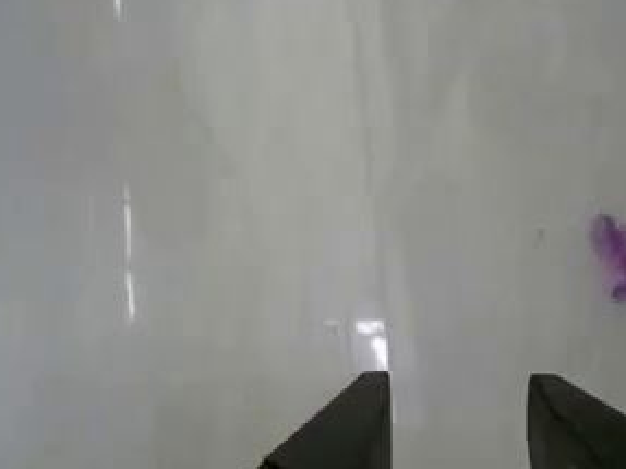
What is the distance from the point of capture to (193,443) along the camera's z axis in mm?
255

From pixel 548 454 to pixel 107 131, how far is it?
231 mm

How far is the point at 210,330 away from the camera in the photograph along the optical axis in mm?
265

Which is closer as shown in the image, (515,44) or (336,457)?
(336,457)

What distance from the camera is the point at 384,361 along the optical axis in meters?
0.264

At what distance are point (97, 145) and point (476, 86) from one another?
0.152m

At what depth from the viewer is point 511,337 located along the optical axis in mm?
268

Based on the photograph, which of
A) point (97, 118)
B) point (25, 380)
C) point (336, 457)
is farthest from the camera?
point (97, 118)

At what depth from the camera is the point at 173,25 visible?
0.964ft

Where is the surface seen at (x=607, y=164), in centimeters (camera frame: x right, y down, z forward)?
(12.4, -3.0, 28.7)

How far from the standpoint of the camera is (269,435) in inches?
10.10

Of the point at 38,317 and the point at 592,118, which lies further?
the point at 592,118

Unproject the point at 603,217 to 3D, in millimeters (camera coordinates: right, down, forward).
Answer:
(120, -7, 280)

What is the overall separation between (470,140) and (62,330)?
0.172 meters

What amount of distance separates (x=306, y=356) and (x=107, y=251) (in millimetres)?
82

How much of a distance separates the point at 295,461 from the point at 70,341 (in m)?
0.206

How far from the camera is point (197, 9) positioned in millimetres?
296

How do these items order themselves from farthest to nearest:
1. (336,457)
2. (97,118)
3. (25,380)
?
(97,118), (25,380), (336,457)

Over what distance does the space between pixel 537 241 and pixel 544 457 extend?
0.653 feet

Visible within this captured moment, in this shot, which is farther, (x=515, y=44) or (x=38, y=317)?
(x=515, y=44)

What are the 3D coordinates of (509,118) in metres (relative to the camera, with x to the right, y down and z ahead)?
(0.082, -0.048, 0.290)

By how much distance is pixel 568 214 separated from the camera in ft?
0.921

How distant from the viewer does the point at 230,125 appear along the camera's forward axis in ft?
0.934
